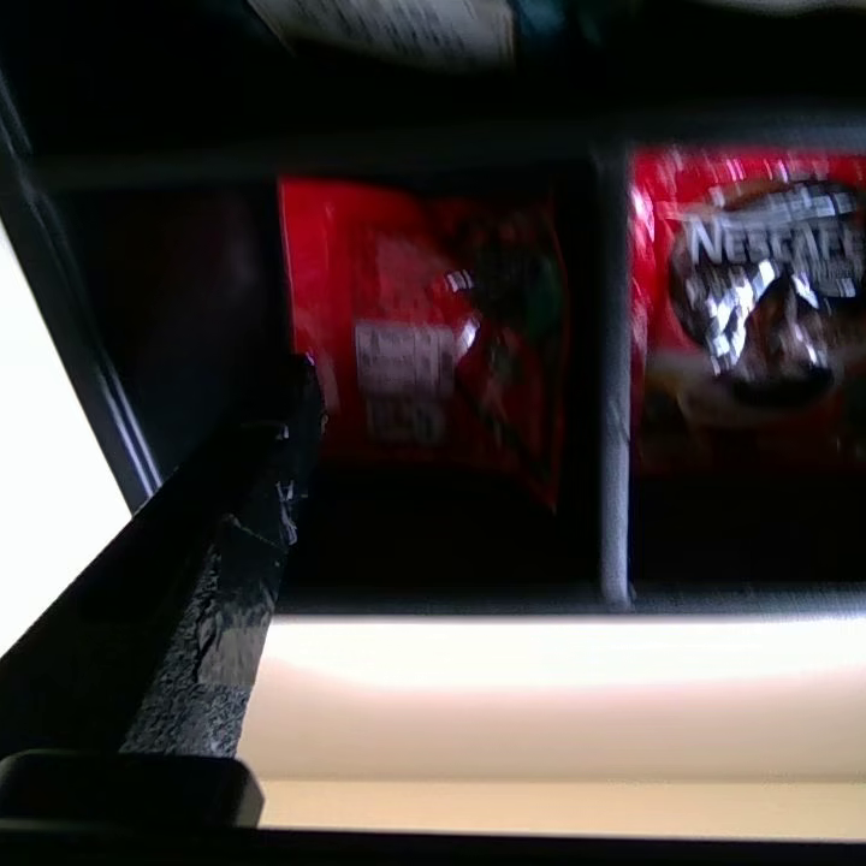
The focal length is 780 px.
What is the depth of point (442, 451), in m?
0.180
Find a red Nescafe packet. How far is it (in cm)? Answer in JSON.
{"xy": [425, 274], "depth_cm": 16.7}
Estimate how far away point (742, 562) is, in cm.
14.9
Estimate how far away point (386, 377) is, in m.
0.176
